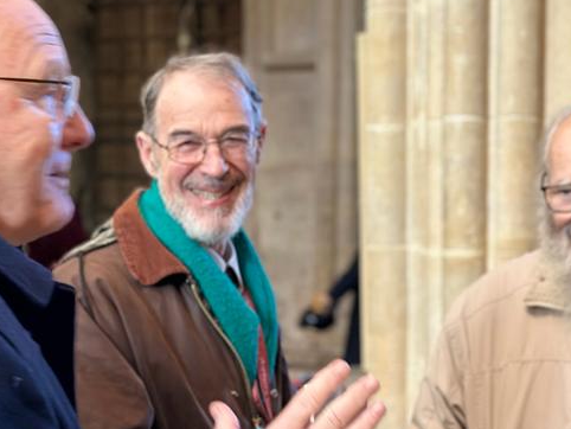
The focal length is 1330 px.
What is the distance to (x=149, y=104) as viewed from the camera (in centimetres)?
298

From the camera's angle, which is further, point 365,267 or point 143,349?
point 365,267

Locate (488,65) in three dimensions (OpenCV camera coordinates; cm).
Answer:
(66, -48, 433)

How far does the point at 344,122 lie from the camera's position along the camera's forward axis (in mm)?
10611

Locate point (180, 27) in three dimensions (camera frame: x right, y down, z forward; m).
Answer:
(-1.04, -1.85, 13.39)

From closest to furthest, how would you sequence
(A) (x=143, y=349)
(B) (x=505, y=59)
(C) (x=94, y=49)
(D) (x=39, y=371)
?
(D) (x=39, y=371) < (A) (x=143, y=349) < (B) (x=505, y=59) < (C) (x=94, y=49)

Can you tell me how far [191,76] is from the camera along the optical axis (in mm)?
2910

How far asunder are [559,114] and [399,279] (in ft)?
6.35

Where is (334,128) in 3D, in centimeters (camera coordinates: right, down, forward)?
(39, -68, 1059)

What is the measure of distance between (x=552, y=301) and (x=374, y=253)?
7.05ft

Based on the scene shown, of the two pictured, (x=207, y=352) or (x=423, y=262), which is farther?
(x=423, y=262)

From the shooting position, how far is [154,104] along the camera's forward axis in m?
2.95

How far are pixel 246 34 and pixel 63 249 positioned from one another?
7482 mm

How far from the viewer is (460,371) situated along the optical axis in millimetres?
2761

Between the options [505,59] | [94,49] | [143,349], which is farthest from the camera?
[94,49]

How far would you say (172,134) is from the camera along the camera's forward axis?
9.50 ft

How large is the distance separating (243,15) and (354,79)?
2286 mm

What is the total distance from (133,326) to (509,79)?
2.06m

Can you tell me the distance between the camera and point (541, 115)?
4280 millimetres

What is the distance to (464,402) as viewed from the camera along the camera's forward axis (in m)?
2.74

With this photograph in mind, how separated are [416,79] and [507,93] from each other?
47cm

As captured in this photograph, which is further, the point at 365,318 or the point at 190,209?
the point at 365,318

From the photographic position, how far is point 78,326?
2535mm
